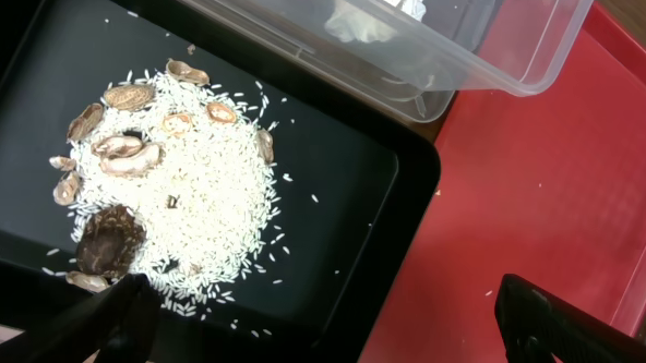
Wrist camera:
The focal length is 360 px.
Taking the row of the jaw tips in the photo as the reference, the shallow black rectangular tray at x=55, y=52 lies above it.
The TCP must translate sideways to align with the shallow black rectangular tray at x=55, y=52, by 15.6 centimeters to the left.
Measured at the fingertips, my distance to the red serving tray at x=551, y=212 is 30.3 centimeters.
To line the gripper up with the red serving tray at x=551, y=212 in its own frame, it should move 20.4 centimeters to the right and 10.4 centimeters down.
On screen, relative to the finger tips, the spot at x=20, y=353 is lower.
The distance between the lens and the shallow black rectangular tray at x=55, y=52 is 20.1 centimeters.
